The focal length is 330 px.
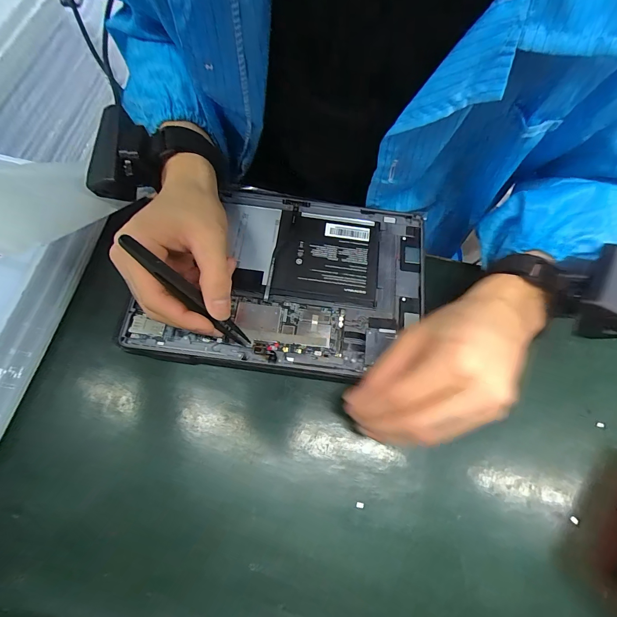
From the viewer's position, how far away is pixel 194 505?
0.272 meters

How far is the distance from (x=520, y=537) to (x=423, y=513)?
0.080 meters

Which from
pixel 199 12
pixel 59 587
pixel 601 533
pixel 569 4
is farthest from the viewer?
pixel 601 533

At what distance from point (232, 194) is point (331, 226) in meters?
0.101

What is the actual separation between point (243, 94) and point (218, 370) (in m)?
0.223

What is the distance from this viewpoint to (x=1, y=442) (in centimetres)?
27.1

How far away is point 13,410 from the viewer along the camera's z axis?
27.8cm

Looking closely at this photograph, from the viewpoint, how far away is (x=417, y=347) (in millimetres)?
229

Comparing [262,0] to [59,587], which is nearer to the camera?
[262,0]

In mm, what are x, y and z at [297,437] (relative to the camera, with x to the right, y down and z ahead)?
(-9, 111, 287)

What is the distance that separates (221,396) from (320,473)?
0.106 meters

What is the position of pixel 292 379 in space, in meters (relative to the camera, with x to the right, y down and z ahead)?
(-0.014, 0.065, 0.306)

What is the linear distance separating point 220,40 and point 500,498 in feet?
1.299

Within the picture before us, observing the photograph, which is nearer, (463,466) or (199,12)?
(199,12)

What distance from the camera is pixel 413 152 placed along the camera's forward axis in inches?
10.11

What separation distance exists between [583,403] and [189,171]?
1.338ft

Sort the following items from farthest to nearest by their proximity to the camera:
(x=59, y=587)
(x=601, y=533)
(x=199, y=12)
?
(x=601, y=533)
(x=59, y=587)
(x=199, y=12)

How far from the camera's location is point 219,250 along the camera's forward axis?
0.782ft

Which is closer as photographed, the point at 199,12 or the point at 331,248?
the point at 199,12

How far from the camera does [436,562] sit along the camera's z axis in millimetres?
262

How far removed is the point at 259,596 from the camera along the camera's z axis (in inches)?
9.68

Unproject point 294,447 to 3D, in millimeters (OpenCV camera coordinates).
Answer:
(-12, 118, 283)

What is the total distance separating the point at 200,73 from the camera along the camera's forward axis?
0.739ft
